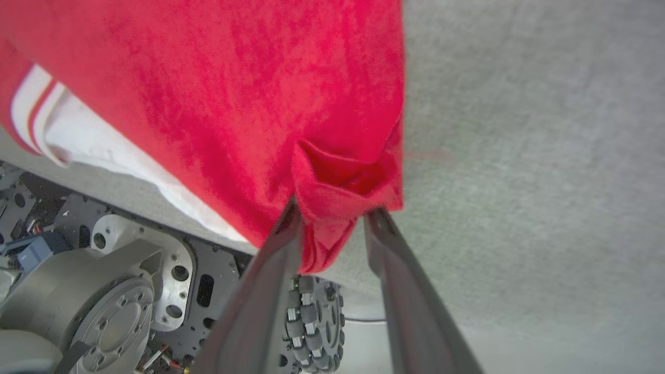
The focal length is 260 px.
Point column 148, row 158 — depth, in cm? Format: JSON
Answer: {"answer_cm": 15.4}
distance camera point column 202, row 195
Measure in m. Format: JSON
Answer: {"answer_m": 0.152}
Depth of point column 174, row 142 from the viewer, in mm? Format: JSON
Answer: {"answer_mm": 146}
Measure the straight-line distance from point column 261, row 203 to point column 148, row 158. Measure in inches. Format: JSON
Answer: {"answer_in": 3.0}
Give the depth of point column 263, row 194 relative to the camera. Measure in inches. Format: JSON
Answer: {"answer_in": 5.8}
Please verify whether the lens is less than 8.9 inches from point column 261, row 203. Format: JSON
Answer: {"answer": true}
